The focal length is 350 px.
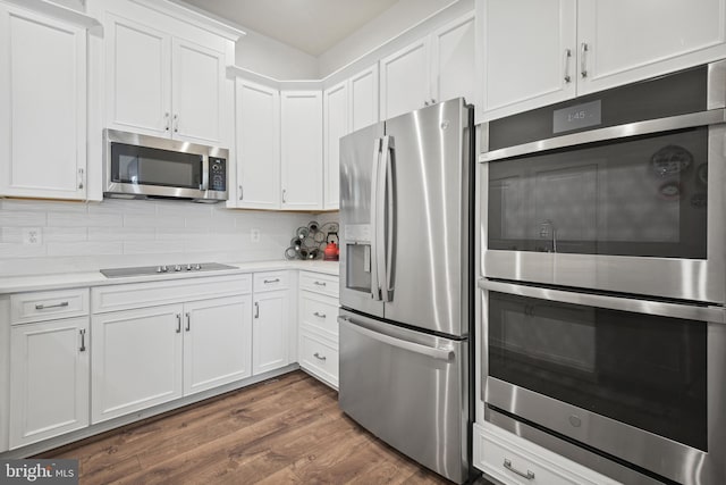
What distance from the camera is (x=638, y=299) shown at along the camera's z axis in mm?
1199

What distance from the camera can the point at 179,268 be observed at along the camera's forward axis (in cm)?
265

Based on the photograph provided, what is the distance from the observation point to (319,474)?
71.0 inches

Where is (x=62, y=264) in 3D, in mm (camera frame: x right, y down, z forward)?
(-2046, 147, 2408)

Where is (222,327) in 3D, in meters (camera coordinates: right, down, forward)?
(-1.03, 0.63, 2.60)

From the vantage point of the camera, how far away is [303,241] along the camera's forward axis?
3.67 meters

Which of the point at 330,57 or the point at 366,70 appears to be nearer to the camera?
the point at 366,70

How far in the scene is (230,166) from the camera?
2895 millimetres

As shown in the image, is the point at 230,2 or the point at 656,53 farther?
the point at 230,2

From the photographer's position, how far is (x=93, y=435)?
212 cm

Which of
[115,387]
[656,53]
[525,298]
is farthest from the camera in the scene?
[115,387]

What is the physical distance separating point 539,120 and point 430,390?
1.33m

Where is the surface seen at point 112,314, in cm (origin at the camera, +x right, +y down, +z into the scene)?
(-150, 43, 212)

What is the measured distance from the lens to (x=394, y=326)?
1.96 metres

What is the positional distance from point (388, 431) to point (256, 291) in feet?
4.69

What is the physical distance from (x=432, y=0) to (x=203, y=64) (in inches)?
72.4

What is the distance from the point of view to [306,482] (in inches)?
68.7

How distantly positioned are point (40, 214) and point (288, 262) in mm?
1748

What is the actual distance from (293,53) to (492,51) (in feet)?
9.00

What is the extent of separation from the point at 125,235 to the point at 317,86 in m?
1.99

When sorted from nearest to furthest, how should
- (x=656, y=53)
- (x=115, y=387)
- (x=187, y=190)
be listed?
(x=656, y=53), (x=115, y=387), (x=187, y=190)

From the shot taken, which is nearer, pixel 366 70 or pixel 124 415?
pixel 124 415

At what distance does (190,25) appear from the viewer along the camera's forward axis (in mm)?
2605
